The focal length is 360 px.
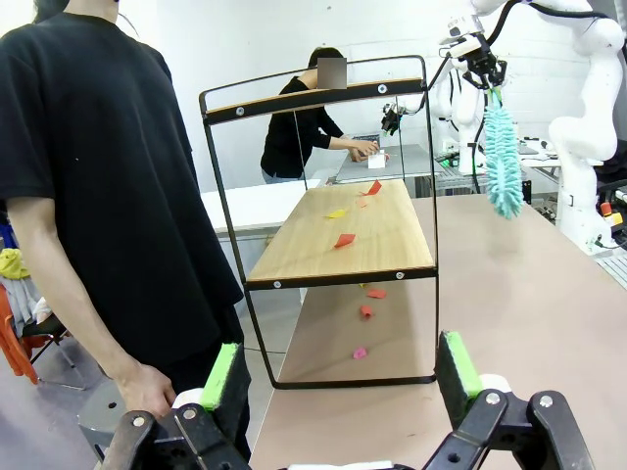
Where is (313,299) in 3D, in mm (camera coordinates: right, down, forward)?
(-2, 104, 626)

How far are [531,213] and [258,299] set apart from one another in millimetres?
1892

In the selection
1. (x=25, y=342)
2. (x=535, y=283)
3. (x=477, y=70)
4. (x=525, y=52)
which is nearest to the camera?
(x=535, y=283)

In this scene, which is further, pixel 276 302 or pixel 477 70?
pixel 276 302

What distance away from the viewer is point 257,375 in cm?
163.4

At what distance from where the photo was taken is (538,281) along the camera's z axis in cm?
54.9

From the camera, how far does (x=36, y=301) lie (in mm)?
1632

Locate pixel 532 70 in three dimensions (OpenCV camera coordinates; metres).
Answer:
(2.229, -1.750, 2.855)

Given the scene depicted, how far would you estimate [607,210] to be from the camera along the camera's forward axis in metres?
0.886

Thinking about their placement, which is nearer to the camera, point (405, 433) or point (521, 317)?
point (405, 433)

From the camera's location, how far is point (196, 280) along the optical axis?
0.545 meters

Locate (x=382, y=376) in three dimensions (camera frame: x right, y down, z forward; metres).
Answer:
(0.086, 0.173, 0.423)

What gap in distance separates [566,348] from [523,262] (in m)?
0.267

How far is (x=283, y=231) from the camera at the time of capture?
1.617 feet

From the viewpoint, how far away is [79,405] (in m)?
1.442

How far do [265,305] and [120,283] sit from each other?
189.2 centimetres

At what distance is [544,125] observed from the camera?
9.991ft

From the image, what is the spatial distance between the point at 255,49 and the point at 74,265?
11.216 feet

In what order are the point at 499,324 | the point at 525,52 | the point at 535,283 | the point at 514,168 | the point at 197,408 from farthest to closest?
the point at 525,52 > the point at 514,168 > the point at 535,283 > the point at 499,324 > the point at 197,408

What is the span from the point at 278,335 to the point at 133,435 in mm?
1942

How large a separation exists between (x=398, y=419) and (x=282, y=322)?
1772mm

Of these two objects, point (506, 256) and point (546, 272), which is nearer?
point (546, 272)

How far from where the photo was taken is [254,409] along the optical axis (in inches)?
55.94
